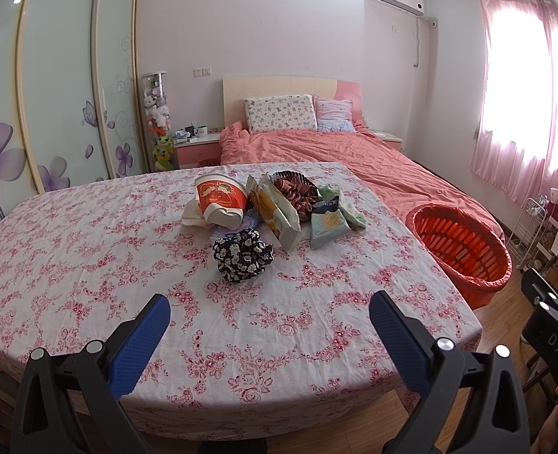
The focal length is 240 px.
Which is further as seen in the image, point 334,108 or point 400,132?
point 400,132

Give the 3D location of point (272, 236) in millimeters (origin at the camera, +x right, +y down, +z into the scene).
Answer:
(-9, 15, 374)

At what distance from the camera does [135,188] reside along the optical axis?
0.52 metres

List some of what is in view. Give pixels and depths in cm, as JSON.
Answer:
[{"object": "dark floral scrunchie", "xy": [242, 253], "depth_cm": 27.6}, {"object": "basket", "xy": [462, 245], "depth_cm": 49.5}, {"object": "table", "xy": [76, 253], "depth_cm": 31.1}, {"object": "green packet", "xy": [328, 226], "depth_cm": 35.9}, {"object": "yellow snack bag", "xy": [274, 214], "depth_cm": 34.6}]

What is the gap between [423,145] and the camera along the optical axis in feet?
9.04

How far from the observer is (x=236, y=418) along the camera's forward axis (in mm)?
180

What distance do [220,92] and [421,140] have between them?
2.66 meters

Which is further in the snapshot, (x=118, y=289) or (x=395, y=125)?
(x=395, y=125)

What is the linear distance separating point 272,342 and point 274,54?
2546 mm

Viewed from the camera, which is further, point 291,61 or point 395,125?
point 395,125

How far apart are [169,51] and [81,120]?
127.8 centimetres

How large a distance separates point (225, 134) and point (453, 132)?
104.56 inches

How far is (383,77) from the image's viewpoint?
7.539 feet

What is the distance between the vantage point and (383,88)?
237.7 cm

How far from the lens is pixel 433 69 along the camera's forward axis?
85.93 inches

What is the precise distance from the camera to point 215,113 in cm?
218.7

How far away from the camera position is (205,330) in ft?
0.76

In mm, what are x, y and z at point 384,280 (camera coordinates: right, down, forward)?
(144, 72, 299)
